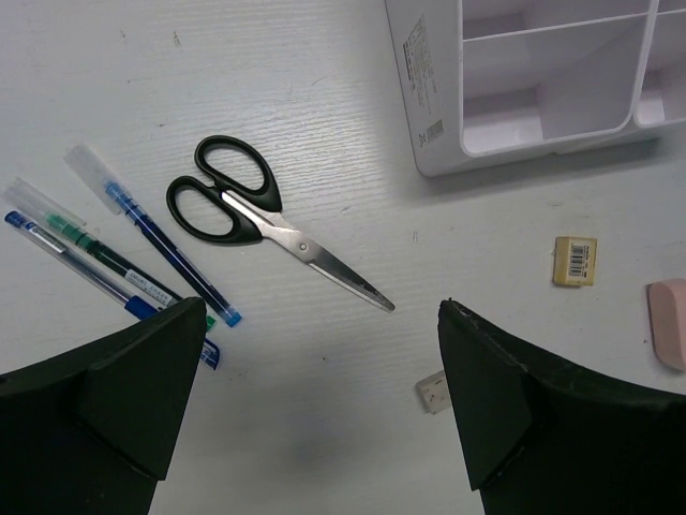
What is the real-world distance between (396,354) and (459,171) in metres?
0.126

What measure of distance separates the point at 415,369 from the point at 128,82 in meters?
0.255

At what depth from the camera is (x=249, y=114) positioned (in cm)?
26.2

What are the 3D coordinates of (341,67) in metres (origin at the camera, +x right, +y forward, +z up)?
(0.004, 0.268, 0.124)

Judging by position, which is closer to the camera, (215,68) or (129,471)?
(129,471)

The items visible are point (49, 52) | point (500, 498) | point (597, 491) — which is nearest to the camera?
point (597, 491)

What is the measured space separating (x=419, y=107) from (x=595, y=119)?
0.098 meters

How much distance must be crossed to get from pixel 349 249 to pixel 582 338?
0.583 feet

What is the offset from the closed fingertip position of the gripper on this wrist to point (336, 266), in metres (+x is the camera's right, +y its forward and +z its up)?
(0.006, 0.119, 0.014)

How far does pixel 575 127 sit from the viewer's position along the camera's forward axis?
250mm

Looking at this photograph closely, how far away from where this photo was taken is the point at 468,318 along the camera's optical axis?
120 millimetres

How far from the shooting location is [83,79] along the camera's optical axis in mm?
249

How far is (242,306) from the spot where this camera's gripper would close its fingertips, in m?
0.127

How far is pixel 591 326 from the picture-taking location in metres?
0.295

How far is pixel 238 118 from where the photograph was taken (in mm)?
261

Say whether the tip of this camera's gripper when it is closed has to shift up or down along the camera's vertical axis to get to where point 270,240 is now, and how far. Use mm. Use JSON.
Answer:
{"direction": "up", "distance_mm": 30}

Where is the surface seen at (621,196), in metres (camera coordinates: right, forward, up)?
(0.202, 0.294, 0.046)

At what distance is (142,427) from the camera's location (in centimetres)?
10.3

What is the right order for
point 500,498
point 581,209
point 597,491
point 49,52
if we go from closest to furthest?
point 597,491
point 500,498
point 49,52
point 581,209

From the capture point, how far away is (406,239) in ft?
0.907

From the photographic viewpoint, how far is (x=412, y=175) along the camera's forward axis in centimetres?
27.6

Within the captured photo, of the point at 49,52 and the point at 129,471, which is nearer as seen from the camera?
the point at 129,471

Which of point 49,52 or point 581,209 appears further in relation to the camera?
point 581,209

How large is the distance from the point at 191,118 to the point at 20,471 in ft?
0.754

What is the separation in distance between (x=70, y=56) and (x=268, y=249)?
16.4 cm

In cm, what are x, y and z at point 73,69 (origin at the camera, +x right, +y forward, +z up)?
(-15.6, 24.8, 11.5)

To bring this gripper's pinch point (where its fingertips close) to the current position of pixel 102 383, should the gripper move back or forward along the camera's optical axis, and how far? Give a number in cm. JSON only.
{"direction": "back", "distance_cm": 6.4}
